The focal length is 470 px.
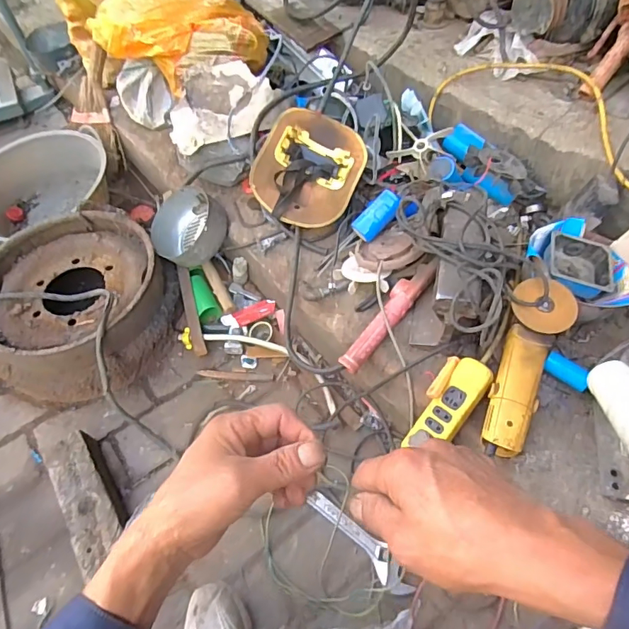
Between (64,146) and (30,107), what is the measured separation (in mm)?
381

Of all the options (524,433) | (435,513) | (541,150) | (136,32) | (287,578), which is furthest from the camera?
(136,32)

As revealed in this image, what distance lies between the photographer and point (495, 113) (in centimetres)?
100.3

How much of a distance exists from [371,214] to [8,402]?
0.90m

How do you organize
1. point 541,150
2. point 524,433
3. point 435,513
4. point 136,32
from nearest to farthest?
point 435,513 → point 524,433 → point 541,150 → point 136,32

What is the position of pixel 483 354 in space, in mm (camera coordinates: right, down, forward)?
(286, 68, 796)

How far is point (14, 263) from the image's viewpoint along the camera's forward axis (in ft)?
3.65

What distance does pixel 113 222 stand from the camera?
1.15 metres

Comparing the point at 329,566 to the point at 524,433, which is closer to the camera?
the point at 524,433

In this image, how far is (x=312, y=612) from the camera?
76.9 centimetres

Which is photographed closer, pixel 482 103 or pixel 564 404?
pixel 564 404

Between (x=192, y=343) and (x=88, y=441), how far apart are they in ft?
0.94

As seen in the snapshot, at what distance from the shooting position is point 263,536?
0.84 metres

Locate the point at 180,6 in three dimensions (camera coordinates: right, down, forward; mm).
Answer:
(-348, -799, 1218)

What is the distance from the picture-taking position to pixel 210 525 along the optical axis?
304mm

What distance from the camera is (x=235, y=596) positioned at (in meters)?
0.76

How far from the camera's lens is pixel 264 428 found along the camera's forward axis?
1.150 ft

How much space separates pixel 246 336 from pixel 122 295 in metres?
0.29

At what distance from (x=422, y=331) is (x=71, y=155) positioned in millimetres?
1275

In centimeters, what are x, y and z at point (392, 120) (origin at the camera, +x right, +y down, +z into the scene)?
(17.4, -43.4, 105.3)

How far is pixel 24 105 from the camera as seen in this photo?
5.491 feet

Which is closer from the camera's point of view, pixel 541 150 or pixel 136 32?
pixel 541 150

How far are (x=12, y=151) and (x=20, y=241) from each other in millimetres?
467
